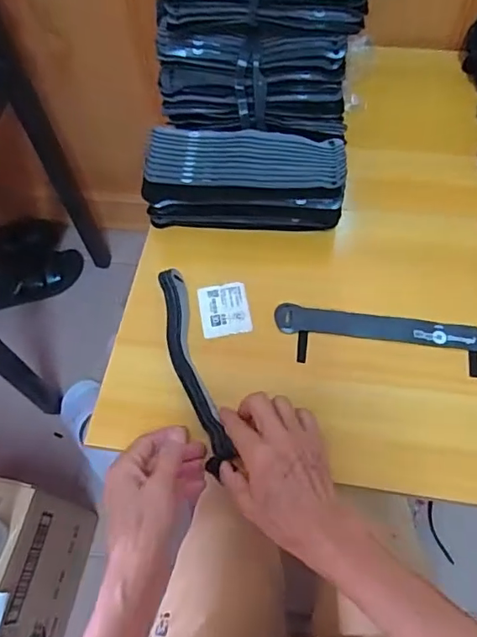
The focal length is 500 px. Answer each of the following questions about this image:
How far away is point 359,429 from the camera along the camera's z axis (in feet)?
1.981

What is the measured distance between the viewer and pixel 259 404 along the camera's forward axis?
0.412 m

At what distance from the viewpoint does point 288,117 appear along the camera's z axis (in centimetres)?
57.4

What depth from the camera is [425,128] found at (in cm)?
72.4

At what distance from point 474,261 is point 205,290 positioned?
34.1 cm

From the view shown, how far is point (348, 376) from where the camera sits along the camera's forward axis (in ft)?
1.987

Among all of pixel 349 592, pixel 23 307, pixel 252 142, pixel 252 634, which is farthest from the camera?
pixel 23 307

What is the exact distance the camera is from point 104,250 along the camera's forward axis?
3.721 ft

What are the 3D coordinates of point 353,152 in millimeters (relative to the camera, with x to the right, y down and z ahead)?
(173, -248, 754)

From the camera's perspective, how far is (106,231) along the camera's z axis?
116.0cm

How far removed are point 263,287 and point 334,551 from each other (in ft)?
1.423

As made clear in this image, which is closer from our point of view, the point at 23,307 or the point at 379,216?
the point at 379,216

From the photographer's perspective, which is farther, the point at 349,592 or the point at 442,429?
the point at 442,429

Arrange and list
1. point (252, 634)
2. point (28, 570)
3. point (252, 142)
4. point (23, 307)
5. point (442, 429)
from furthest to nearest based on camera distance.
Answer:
point (23, 307) > point (28, 570) > point (442, 429) > point (252, 142) > point (252, 634)

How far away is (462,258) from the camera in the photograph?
0.631 m

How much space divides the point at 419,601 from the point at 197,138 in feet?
1.508

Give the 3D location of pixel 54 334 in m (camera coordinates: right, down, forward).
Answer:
(-0.408, 0.036, 1.115)

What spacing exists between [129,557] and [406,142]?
66.2 centimetres

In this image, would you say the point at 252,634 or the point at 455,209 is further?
the point at 455,209

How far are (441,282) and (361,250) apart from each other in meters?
0.120

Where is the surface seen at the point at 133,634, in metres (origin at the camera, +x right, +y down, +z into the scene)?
(-0.068, 0.204, 0.325)

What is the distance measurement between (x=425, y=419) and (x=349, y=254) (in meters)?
0.254

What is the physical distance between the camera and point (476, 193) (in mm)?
626
